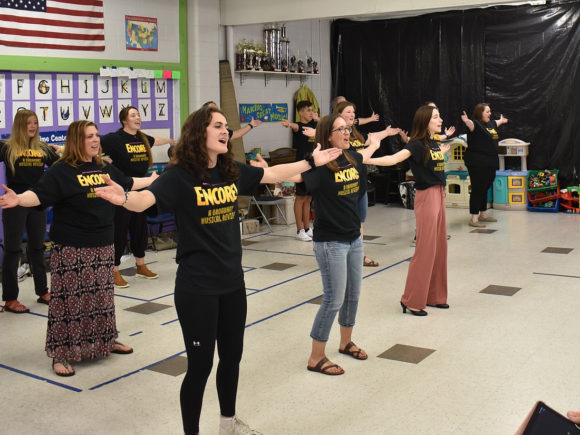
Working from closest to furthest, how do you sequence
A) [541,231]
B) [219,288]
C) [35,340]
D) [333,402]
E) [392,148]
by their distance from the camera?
[219,288], [333,402], [35,340], [541,231], [392,148]

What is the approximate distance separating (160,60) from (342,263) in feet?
18.6

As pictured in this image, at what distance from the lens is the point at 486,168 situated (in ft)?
30.4

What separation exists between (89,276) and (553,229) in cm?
639

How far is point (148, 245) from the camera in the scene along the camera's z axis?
27.2 ft

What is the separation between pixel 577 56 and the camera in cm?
1020

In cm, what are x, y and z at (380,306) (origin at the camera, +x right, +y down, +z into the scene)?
(74, 73, 547)

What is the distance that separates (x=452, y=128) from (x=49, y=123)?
4376mm

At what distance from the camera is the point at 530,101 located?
10660 millimetres

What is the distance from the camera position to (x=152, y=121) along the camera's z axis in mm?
8675

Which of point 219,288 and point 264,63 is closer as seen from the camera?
point 219,288

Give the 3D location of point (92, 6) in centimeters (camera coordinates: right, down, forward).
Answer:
(-230, -246, 777)

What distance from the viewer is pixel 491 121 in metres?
9.47

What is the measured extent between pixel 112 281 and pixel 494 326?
272 cm

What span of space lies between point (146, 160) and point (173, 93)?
2.64m

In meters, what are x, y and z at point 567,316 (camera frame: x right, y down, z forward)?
(2.08, 0.74, 5.04)

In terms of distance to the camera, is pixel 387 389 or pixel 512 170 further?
pixel 512 170

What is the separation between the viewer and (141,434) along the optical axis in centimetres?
334

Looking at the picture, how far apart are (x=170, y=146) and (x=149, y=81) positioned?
89 cm

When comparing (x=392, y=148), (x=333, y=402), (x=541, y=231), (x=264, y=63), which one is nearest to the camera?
(x=333, y=402)

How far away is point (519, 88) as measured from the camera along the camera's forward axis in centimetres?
1073

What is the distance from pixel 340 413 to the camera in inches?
138

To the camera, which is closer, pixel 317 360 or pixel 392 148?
pixel 317 360
